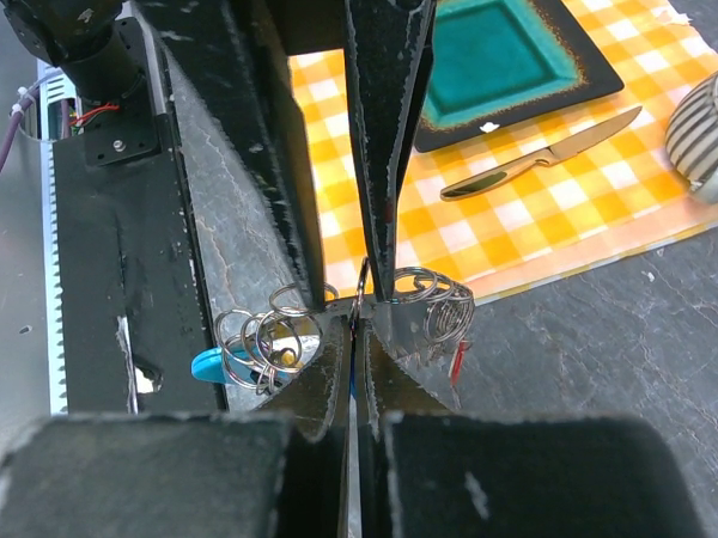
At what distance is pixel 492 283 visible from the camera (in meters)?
0.375

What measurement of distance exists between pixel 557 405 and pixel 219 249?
29.9cm

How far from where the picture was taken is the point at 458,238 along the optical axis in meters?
0.393

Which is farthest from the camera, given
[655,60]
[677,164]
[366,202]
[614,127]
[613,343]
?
[655,60]

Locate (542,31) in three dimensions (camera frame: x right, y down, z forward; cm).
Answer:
(18.5, -23.9, 46.4)

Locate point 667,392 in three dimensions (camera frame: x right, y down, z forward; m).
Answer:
(0.226, 0.091, 0.338)

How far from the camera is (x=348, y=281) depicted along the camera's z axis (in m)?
0.379

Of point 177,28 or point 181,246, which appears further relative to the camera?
point 181,246

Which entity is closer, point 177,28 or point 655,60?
point 177,28

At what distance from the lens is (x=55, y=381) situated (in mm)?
367

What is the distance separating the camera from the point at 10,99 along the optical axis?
49.6 cm

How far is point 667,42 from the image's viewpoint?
1.523 feet

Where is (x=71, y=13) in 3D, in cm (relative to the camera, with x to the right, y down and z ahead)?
(-23.3, -20.7, 37.5)

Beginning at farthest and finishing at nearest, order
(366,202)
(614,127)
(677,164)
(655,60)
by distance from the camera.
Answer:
(655,60), (614,127), (677,164), (366,202)

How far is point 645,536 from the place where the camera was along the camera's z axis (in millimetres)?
29

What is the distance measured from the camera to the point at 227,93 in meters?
0.095

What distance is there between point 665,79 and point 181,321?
0.501m

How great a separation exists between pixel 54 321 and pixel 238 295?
0.510 ft

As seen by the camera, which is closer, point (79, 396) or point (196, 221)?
point (79, 396)

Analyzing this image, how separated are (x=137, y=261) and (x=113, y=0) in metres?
0.225

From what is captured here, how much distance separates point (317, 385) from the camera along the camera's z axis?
9.4 centimetres

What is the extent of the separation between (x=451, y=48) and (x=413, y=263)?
237 mm

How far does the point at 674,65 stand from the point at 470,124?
0.222 m
